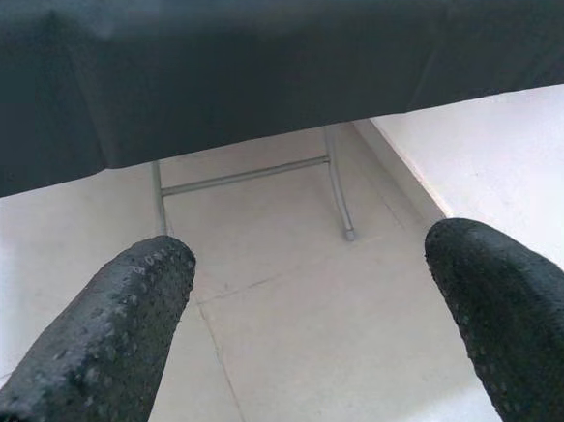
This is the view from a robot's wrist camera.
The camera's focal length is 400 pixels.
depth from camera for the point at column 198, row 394 72.5 centimeters
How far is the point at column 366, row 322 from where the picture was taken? 85.4 centimeters
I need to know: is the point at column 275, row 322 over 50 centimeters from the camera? Yes
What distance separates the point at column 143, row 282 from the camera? 7.4 centimeters
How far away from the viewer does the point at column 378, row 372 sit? 79.9 centimeters
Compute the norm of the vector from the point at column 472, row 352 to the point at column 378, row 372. 79.5 centimeters
